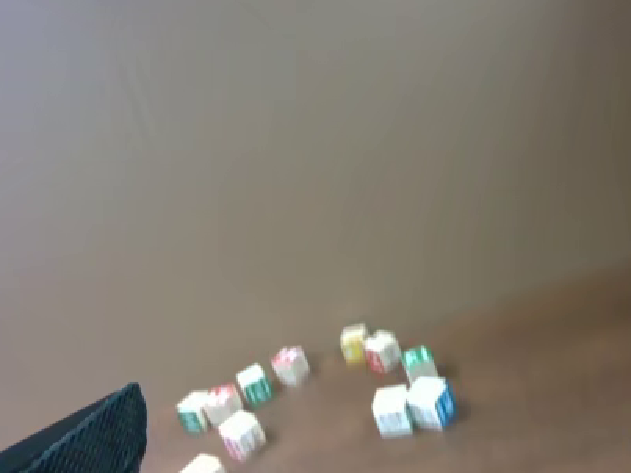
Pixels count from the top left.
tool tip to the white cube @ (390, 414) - 38.2 centimetres
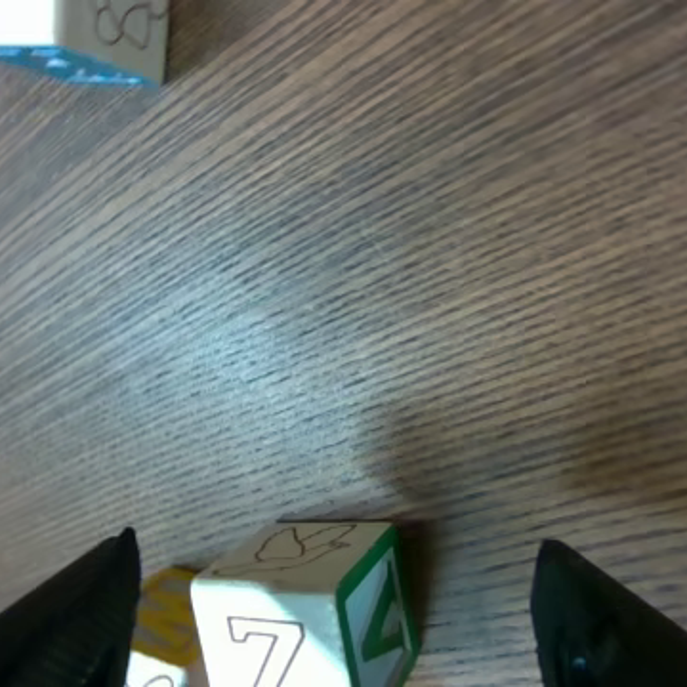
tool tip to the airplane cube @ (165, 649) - 5.0 centimetres
